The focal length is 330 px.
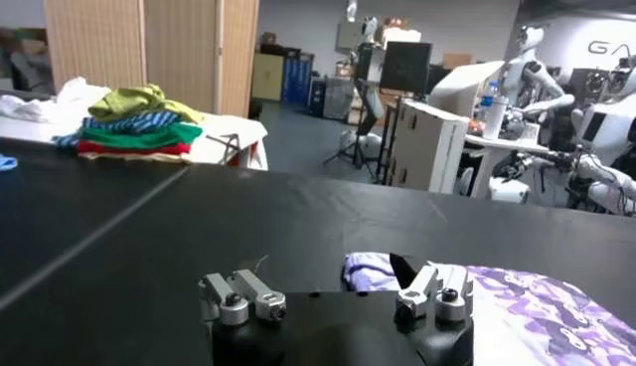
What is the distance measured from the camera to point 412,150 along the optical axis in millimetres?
1823

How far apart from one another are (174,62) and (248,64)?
0.555 meters

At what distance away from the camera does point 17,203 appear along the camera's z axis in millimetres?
432

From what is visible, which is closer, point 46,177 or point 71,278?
point 71,278

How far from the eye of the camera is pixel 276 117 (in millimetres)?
4375

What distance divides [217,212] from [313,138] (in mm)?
3247

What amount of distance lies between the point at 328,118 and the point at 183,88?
2.878 m

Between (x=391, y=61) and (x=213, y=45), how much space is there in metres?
1.221

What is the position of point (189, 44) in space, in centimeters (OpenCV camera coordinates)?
(-84.5, -90.9, 211.9)

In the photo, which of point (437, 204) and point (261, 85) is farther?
point (261, 85)

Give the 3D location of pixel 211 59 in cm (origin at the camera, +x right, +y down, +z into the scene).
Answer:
(-70.5, -81.5, 213.2)

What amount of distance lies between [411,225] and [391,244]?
7.1 cm

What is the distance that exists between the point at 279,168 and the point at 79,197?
2356 mm

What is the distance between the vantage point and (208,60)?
2.137 metres

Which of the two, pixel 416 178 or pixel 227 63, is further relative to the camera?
pixel 227 63

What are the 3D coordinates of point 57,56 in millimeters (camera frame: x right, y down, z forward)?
(-1566, -761, 1934)

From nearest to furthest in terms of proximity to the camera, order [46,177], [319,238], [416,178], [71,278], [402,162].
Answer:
[71,278]
[319,238]
[46,177]
[416,178]
[402,162]

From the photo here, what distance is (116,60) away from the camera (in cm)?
207.7

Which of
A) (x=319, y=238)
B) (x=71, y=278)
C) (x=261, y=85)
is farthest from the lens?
(x=261, y=85)

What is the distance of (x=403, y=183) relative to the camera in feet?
6.352

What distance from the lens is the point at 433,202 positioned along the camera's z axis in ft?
1.917

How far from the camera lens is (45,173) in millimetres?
516

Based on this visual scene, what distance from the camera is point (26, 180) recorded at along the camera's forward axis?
0.490 m
